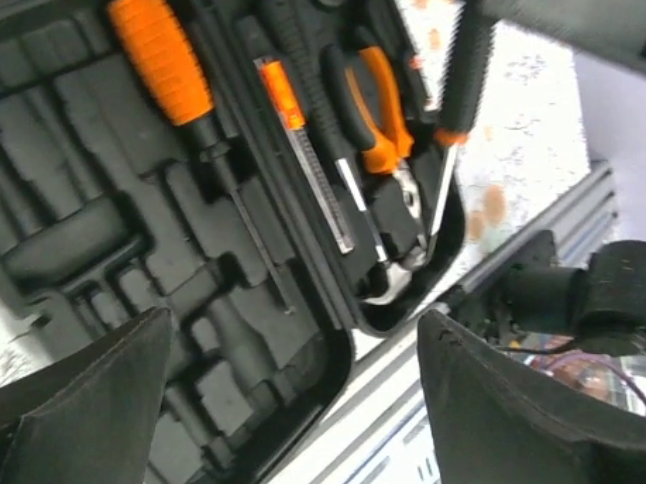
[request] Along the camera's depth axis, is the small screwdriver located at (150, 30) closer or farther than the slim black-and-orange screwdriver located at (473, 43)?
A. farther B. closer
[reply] A. farther
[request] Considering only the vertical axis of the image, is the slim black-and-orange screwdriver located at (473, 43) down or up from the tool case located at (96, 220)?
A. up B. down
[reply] A. up
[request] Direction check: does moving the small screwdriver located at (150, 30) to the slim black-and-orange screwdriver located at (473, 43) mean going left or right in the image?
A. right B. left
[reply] A. right
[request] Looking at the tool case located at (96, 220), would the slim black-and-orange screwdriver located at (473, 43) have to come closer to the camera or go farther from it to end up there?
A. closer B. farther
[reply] B. farther
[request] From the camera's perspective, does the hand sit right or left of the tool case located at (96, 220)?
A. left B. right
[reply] B. right
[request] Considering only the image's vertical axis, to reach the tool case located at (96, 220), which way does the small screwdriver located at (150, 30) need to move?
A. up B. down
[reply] B. down
